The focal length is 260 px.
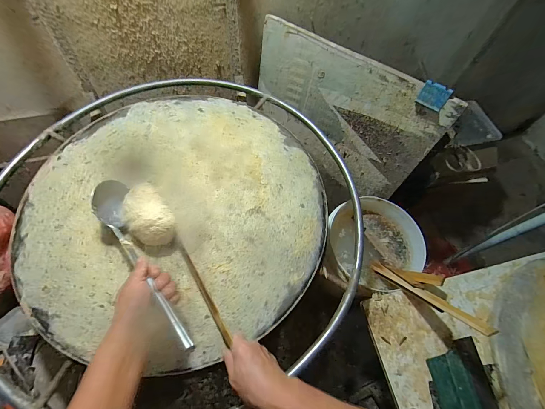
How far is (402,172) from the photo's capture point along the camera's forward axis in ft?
2.82

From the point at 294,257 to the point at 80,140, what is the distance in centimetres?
57.5

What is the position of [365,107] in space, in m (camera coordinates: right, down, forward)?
(0.280, -0.293, 0.799)

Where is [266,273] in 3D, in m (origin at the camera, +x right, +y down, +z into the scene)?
(-0.012, 0.136, 0.521)

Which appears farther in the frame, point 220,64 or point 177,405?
point 177,405

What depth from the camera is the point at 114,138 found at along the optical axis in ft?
2.10

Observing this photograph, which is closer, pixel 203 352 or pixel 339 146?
pixel 203 352

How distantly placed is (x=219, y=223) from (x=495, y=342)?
72.9 cm

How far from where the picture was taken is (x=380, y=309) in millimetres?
673

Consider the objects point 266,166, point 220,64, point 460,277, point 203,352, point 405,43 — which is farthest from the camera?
point 405,43

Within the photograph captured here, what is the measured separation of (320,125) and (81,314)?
0.81 metres

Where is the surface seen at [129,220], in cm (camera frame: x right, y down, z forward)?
(-27.3, 3.1, 50.6)

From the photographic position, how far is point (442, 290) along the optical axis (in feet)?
2.35

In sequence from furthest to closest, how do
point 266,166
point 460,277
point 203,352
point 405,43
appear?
point 405,43
point 460,277
point 266,166
point 203,352

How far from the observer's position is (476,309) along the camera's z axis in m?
0.69

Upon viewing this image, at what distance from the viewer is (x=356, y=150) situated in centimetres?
90.6

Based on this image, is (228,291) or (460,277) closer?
(228,291)

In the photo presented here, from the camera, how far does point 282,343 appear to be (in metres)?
1.01

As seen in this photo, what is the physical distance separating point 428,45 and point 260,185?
96.8 cm

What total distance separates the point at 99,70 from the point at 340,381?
1.49 metres

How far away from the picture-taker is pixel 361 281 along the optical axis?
30.42 inches

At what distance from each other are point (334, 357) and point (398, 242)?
27.23 inches

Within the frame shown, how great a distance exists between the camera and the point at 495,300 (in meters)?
0.70
